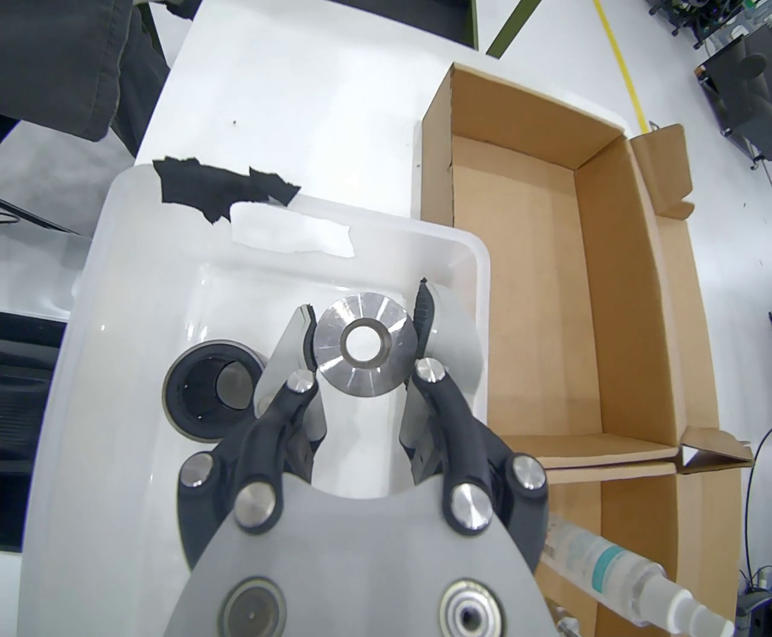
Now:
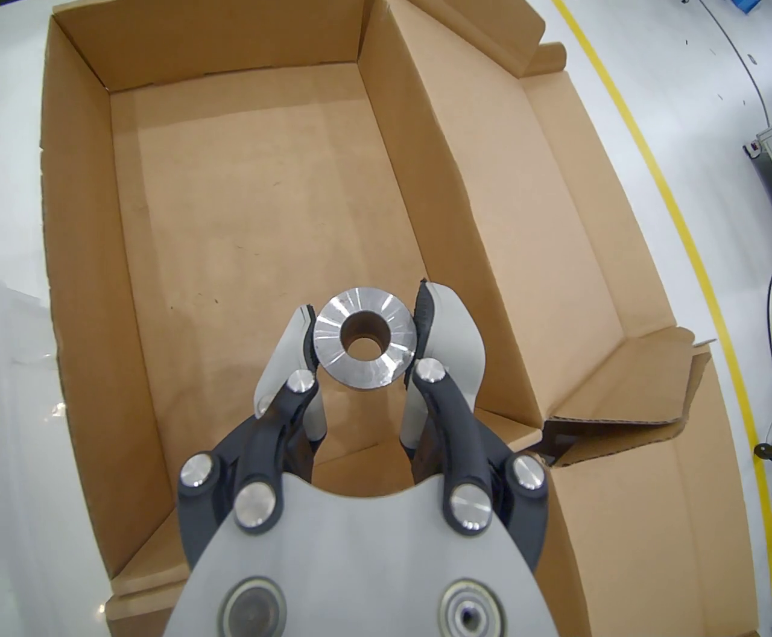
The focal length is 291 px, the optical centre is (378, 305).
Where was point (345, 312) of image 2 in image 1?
moved
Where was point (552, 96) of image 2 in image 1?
[672, 235]
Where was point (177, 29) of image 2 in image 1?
[501, 113]
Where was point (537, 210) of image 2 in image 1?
[670, 315]
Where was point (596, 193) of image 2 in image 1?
[689, 315]
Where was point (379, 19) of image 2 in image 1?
[615, 159]
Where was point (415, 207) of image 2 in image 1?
[599, 284]
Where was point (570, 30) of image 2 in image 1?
hidden
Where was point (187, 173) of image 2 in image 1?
[467, 204]
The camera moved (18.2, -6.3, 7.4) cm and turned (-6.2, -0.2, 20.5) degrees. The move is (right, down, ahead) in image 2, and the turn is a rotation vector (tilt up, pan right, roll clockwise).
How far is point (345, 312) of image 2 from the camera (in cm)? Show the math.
In image 1: it moved, so can't triangulate
Depth: about 11.4 cm
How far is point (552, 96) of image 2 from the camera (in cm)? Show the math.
In image 1: (672, 235)
Lens distortion: too large to triangulate
Depth: about 30.9 cm
